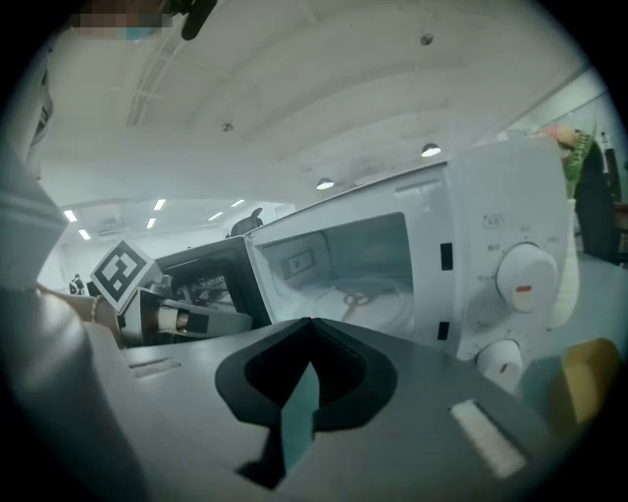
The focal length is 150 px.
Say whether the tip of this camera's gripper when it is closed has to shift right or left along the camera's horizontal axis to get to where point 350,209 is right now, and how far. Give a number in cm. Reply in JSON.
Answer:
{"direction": "right", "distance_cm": 4.7}

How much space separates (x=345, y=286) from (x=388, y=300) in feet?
0.45

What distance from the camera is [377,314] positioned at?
9.73 inches

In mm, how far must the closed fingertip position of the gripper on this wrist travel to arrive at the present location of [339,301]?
251

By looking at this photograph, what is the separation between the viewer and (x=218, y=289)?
267mm

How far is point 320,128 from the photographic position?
8.984 ft

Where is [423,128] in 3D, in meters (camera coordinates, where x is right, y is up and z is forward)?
(2.537, 2.650, 2.373)

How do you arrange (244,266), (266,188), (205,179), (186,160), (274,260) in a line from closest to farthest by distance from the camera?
(244,266)
(274,260)
(186,160)
(205,179)
(266,188)

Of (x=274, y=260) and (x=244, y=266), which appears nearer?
(x=244, y=266)

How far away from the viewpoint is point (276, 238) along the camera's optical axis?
0.793 feet

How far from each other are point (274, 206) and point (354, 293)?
193.37 inches

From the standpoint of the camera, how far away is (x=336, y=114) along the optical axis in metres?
2.36

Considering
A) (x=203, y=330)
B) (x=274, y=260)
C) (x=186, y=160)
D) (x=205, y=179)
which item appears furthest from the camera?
(x=205, y=179)

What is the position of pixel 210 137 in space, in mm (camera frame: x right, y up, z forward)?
(-1647, 1756, 1826)

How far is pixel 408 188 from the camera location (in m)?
0.11

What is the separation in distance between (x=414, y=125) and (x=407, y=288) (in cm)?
398.7

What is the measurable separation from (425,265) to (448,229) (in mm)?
37

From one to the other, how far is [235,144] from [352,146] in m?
2.66

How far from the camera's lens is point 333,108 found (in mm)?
2218

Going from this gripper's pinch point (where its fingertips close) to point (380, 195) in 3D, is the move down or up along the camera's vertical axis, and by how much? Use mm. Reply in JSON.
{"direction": "up", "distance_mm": 98}

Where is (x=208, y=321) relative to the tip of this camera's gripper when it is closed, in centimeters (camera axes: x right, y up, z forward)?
(-9.6, -2.3, 1.5)

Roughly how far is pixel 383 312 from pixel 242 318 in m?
0.24

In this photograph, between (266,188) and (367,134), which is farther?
(266,188)

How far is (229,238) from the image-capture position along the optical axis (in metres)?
0.28

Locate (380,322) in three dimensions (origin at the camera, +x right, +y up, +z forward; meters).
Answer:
(0.117, -0.131, 0.224)

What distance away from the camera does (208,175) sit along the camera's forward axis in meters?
2.29

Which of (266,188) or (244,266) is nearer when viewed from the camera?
(244,266)
